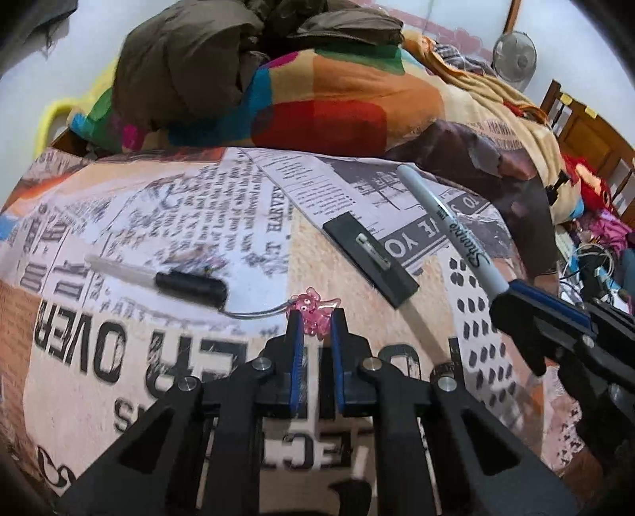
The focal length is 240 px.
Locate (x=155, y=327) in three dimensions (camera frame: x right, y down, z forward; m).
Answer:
(-0.095, 0.042, 0.115)

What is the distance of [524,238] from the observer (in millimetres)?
257

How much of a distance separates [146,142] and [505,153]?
562mm

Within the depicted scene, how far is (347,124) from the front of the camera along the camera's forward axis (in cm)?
27.1

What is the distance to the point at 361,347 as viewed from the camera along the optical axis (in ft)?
0.29

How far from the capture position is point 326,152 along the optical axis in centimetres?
29.3

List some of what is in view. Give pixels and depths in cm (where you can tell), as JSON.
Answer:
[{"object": "black cap", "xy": [158, 275], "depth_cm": 12.8}, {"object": "brown jacket", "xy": [190, 67], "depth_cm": 15.0}, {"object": "small pink translucent charm", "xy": [314, 313], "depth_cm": 13.4}, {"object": "yellow-orange blanket", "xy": [516, 111]}, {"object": "newspaper-print bedsheet", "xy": [158, 357], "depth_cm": 10.6}, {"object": "colourful patchwork blanket", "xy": [337, 106], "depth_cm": 26.4}]

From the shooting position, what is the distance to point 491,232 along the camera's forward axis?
7.79 inches

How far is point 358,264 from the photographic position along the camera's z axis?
0.15 meters

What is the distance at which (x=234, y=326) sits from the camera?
124mm

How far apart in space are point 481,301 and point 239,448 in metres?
0.18

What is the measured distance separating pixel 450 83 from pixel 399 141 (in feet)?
0.97

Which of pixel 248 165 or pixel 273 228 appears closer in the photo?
pixel 273 228

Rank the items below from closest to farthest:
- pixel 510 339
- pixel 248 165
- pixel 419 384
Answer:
pixel 419 384 → pixel 510 339 → pixel 248 165

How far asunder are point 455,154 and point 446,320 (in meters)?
0.24

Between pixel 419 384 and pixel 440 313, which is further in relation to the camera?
pixel 440 313

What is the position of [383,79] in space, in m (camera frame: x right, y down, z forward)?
(0.090, -0.245, 0.265)

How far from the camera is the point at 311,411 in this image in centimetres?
10.4
